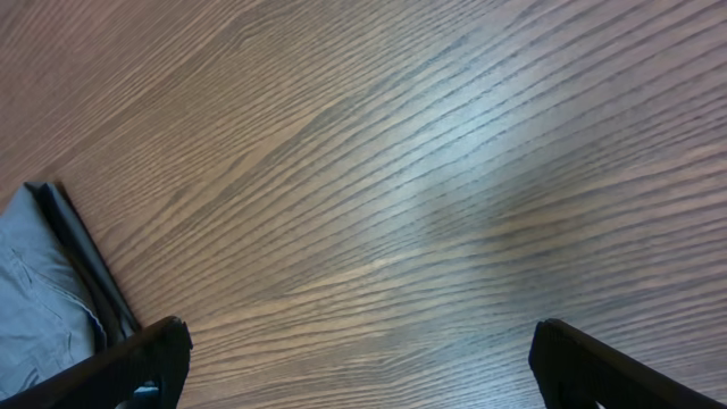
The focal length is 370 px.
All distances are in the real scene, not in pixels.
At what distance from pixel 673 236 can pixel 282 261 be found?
266mm

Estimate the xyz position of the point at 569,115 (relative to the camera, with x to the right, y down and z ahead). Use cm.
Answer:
(13.0, -5.4, 22.6)

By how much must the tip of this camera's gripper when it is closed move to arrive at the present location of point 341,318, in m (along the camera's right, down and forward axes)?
(-0.015, 0.057, 0.198)

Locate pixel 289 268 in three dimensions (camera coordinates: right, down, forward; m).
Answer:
(-0.058, 0.054, 0.304)

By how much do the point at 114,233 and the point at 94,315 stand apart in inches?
3.56

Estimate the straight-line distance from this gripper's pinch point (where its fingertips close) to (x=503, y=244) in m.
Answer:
0.180

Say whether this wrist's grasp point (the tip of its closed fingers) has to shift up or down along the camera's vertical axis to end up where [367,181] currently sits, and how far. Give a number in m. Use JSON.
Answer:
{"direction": "up", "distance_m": 0.051}

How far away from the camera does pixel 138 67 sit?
1.101ft

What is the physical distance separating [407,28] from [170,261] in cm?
29.0

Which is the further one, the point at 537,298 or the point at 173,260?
the point at 173,260

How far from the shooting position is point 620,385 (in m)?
0.064

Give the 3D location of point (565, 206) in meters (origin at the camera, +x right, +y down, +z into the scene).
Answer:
(0.130, 0.002, 0.232)

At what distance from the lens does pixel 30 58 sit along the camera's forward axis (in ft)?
1.255

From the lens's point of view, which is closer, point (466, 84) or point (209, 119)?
point (466, 84)

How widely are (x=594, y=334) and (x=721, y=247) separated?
85mm

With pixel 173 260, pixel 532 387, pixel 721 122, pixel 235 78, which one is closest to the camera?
pixel 721 122

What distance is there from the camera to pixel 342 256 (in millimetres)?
287

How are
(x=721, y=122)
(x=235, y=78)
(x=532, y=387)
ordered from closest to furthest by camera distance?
(x=721, y=122) → (x=532, y=387) → (x=235, y=78)

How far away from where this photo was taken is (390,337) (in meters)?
0.281

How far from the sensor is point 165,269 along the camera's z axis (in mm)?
350

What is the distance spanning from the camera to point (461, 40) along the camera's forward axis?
0.796 feet

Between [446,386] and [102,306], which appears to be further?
[102,306]

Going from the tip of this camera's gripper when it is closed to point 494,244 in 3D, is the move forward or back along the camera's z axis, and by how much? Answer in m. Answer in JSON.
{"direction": "forward", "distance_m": 0.154}

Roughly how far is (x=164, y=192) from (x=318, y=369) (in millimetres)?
212

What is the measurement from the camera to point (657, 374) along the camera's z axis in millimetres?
64

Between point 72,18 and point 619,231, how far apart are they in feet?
1.643

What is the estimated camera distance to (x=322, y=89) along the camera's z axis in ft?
0.914
